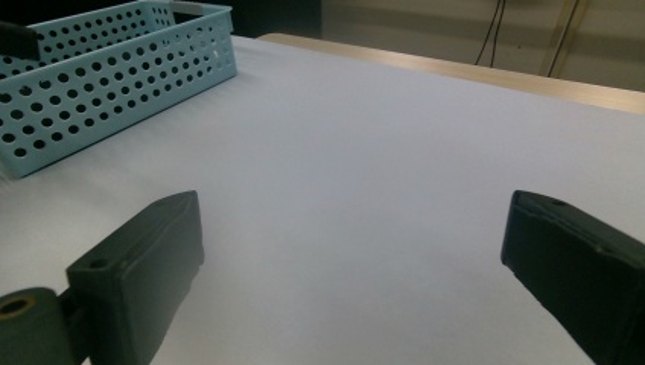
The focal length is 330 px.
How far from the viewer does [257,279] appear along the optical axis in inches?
7.97

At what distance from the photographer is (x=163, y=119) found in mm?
369

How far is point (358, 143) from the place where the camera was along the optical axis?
0.303 m

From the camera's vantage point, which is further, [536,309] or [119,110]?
[119,110]

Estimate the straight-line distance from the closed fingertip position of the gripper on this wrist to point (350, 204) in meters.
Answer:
0.133

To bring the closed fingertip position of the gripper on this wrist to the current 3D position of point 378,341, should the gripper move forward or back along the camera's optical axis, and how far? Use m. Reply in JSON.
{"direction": "forward", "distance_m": 0.056}

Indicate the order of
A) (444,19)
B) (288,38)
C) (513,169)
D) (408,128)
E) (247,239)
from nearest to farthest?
(247,239) → (513,169) → (408,128) → (288,38) → (444,19)

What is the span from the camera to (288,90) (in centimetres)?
40.0

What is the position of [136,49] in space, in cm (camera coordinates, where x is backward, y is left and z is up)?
(-33.2, 18.8, 13.4)

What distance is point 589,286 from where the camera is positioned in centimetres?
6.7

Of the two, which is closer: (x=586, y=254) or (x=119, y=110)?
(x=586, y=254)

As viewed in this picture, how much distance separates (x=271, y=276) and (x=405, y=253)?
0.084 meters

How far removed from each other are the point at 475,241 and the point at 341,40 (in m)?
1.630

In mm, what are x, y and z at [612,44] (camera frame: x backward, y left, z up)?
(-1108, -978, 462)

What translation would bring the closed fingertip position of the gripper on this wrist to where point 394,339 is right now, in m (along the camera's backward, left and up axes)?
(-0.055, -0.028, -0.074)

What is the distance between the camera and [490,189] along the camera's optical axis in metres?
0.244

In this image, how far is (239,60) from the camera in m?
0.490

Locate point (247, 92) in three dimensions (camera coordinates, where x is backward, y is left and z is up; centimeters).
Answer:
(-40.4, 9.1, 11.0)

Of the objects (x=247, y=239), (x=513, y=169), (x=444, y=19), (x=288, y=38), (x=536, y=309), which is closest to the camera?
(x=536, y=309)

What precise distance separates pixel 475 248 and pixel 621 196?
119 millimetres

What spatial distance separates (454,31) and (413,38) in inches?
7.09

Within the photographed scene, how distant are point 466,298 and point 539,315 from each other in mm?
36

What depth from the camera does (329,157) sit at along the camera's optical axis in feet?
0.953

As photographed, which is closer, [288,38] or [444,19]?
[288,38]

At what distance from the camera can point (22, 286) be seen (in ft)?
0.696

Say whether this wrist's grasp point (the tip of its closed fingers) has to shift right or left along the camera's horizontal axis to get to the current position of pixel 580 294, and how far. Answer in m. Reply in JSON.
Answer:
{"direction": "right", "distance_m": 0.046}

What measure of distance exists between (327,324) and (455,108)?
0.839 ft
